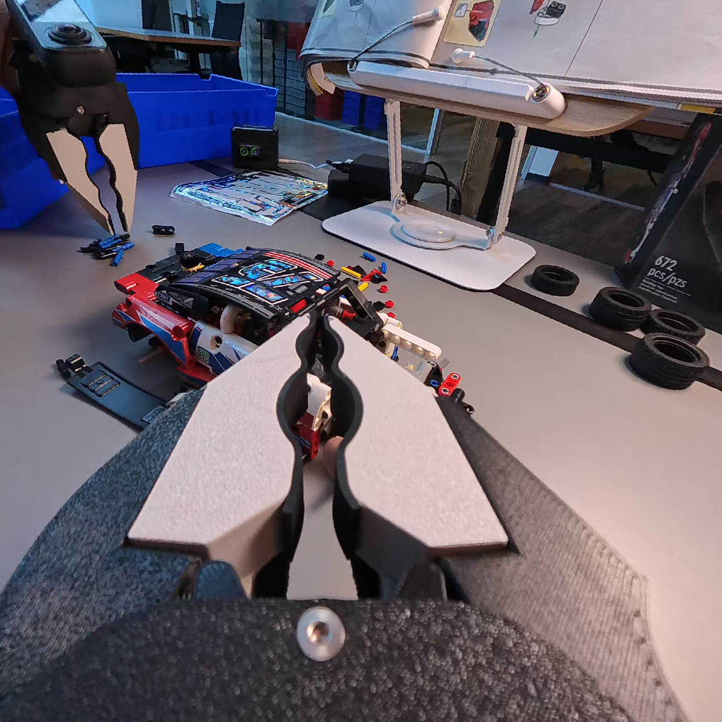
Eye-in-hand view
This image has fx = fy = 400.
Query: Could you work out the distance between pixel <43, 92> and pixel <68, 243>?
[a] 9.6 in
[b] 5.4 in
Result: [b] 5.4 in
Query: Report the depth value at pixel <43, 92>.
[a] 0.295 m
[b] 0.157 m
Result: [a] 0.295 m
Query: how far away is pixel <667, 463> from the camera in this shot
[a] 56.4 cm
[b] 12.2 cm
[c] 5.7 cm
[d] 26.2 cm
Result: [d] 26.2 cm
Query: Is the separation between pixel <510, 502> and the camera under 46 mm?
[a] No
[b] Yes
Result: [a] No
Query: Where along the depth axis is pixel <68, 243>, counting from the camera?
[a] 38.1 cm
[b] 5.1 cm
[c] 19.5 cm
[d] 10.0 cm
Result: [a] 38.1 cm
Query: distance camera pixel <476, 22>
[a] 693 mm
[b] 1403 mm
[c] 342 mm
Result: [c] 342 mm
